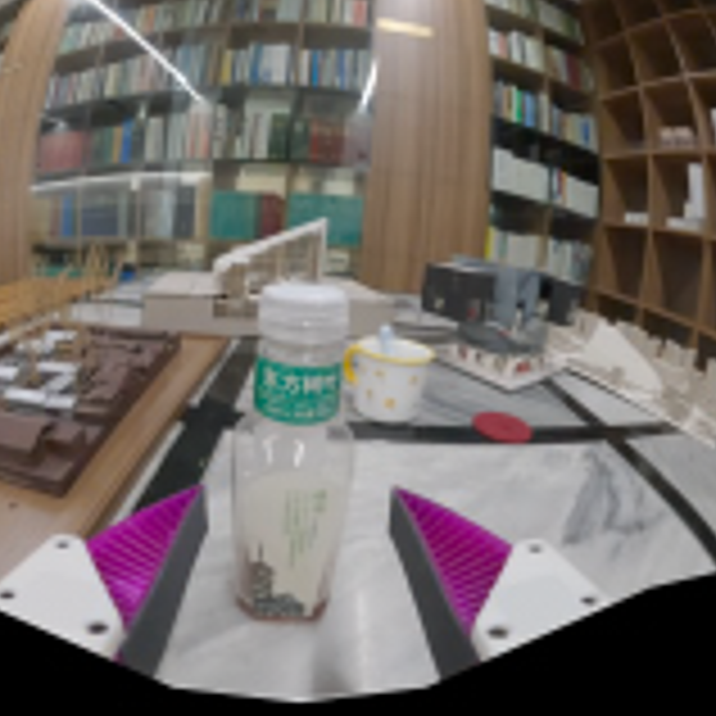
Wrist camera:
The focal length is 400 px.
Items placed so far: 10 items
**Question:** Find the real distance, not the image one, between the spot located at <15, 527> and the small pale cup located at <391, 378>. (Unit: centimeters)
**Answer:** 42.9 centimeters

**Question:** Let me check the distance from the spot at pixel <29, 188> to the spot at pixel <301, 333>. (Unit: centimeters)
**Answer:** 302.9 centimeters

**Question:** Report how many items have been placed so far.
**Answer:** 10 items have been placed so far.

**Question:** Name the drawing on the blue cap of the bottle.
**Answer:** The bottle's cap is white, not blue.

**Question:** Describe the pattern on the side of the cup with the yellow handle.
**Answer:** Small yellow spots.

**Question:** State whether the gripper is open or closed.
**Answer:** Open.

